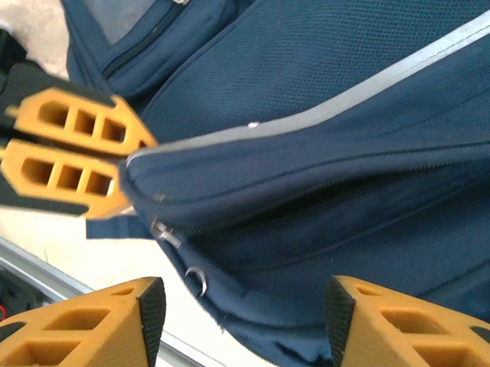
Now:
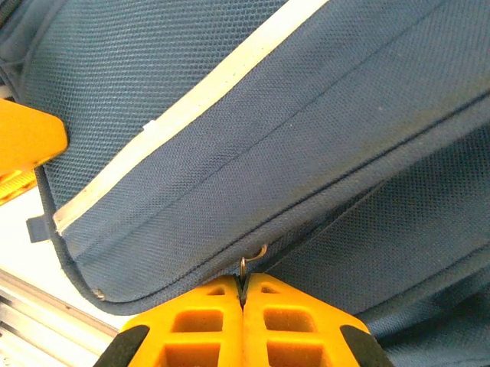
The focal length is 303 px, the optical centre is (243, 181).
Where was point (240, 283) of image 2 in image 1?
on the gripper
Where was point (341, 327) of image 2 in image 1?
on the gripper
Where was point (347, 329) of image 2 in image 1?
on the gripper
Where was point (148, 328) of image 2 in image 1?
on the gripper
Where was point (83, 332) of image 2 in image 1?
hidden
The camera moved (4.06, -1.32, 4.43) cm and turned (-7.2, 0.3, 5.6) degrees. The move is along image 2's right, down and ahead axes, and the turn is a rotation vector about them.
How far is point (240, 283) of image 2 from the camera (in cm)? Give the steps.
In image 1: it moves with the camera, so can't triangulate
Depth ≈ 8.5 cm
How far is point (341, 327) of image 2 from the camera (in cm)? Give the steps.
In image 1: it moves with the camera, so can't triangulate
Depth ≈ 6.2 cm
